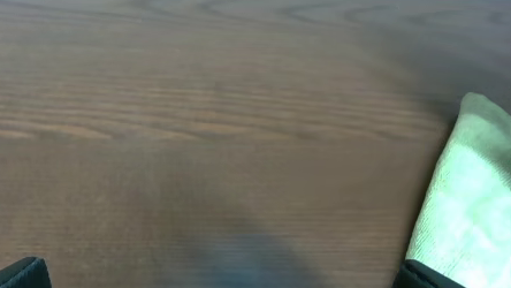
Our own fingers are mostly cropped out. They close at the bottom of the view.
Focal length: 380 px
Q: How far is the cloth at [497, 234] from the end of the gripper fingers?
A: 29 cm
